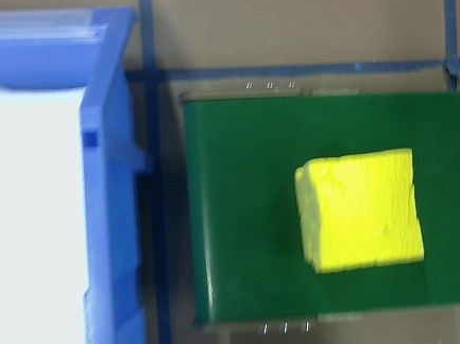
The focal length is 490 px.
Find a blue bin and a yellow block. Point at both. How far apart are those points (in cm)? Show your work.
Blue bin: at (38, 50), depth ~ 33.7 cm
Yellow block: at (359, 220), depth ~ 29.6 cm
Difference across the image ~ 24.3 cm
Depth difference = 33.7 - 29.6 = 4.1 cm
Straight-line distance = sqrt(difference across the image**2 + depth difference**2) = sqrt(24.3**2 + 4.1**2) = 24.6 cm
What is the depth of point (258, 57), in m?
0.390
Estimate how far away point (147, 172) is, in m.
0.377
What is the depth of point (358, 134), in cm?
32.7
